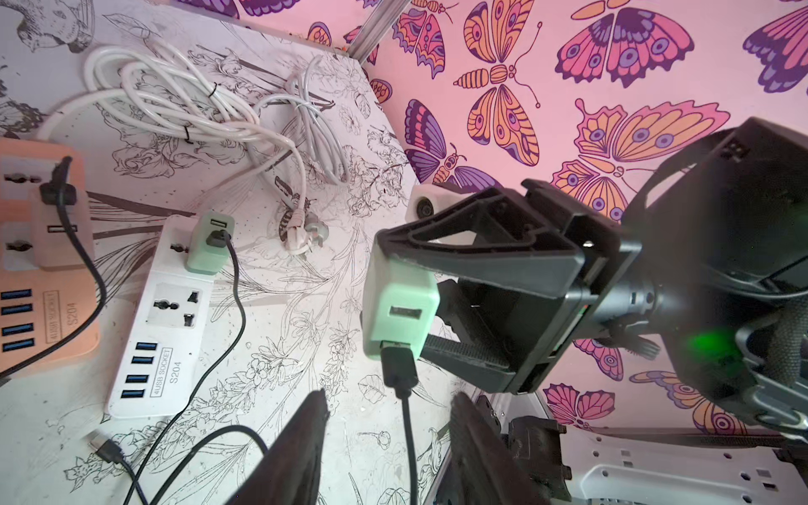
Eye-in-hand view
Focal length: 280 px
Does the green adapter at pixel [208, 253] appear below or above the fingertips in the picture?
The green adapter at pixel [208, 253] appears above the fingertips in the picture.
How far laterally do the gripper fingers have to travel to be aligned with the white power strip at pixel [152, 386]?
18.1 cm left.
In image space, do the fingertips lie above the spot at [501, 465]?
Yes.
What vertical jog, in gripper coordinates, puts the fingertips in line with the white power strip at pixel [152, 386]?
The up/down move of the end effector in its own frame that lines it up with the white power strip at pixel [152, 386] is 9.8 cm down.
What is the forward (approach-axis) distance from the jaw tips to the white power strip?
Approximately 8.5 cm.
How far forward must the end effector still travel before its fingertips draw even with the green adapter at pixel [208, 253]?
Around 14.3 cm to go.
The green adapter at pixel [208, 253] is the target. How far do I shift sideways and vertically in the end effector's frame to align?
The in-plane displacement from the gripper axis to the green adapter at pixel [208, 253] amounts to 14.9 cm left and 2.1 cm down.
